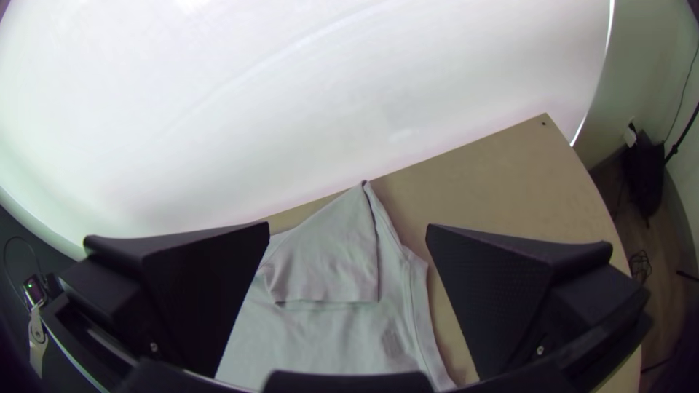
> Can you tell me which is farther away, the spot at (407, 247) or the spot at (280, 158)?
spot at (280, 158)
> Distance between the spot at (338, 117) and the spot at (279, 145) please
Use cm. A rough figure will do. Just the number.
9
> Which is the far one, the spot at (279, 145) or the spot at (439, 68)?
spot at (279, 145)
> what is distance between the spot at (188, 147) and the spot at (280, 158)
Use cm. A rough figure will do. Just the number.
14
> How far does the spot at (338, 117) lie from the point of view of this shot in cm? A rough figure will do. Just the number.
32
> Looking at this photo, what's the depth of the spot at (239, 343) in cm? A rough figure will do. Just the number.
29
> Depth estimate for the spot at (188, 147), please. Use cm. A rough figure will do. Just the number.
31
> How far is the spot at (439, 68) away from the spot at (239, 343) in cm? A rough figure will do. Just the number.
49
